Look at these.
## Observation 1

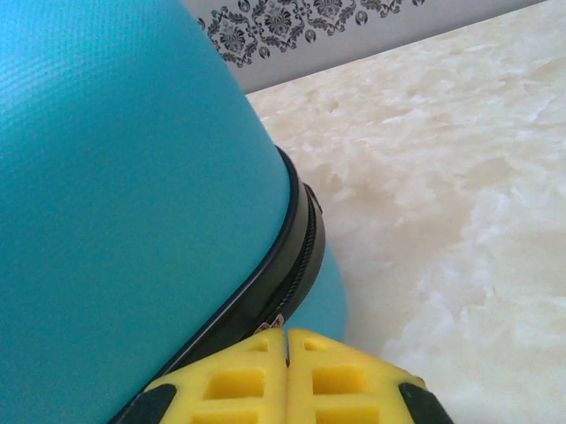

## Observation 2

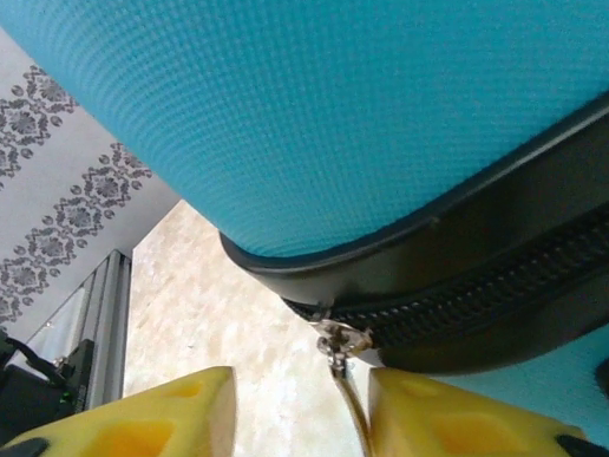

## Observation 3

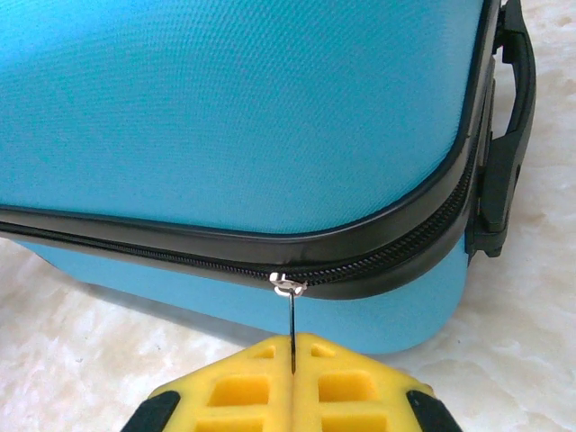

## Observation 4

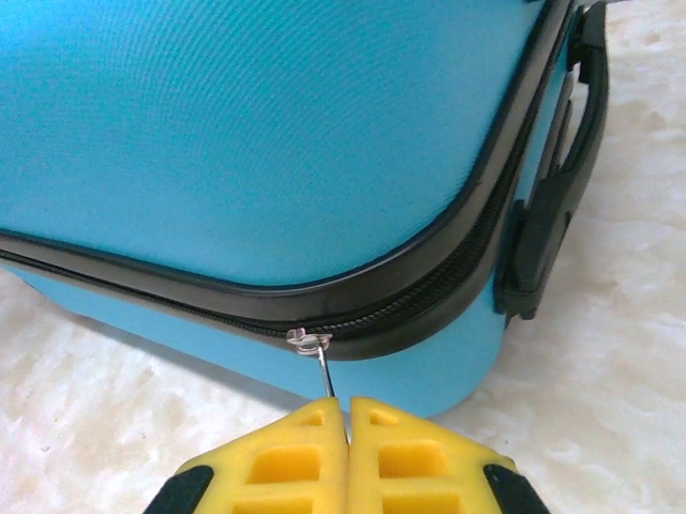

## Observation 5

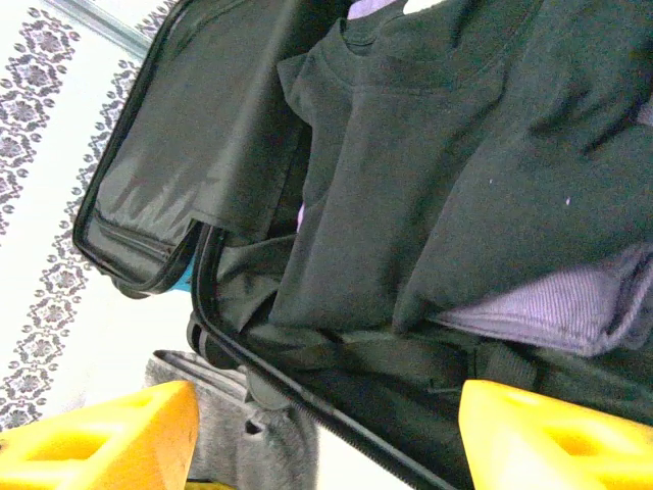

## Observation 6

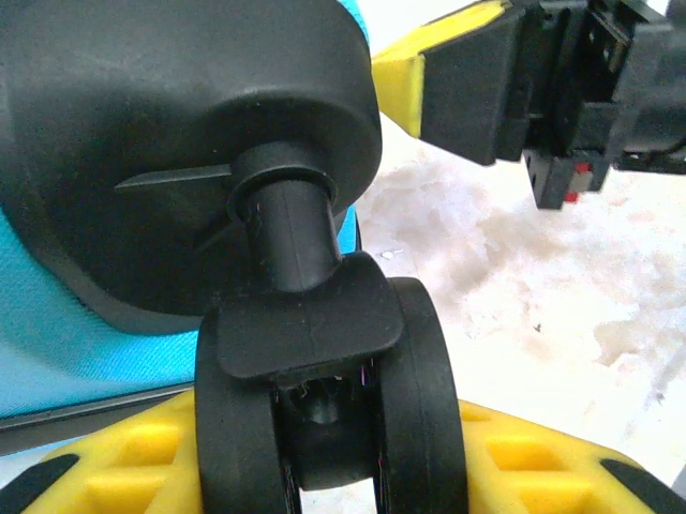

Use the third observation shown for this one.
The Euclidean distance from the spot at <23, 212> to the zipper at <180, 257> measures 100 millimetres.
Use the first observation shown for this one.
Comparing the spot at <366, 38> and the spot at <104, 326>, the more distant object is the spot at <366, 38>.
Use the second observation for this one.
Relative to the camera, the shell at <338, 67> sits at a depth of 51 millimetres.
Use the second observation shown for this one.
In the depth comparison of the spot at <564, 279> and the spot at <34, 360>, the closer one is the spot at <564, 279>.
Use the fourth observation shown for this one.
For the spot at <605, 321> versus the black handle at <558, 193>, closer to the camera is the black handle at <558, 193>.
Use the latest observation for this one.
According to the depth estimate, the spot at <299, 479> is 75 millimetres from the camera.
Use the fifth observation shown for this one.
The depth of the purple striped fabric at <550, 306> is 154 millimetres.
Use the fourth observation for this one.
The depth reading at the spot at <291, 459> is 71 millimetres.
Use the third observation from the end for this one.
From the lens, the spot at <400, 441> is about 71 millimetres away.
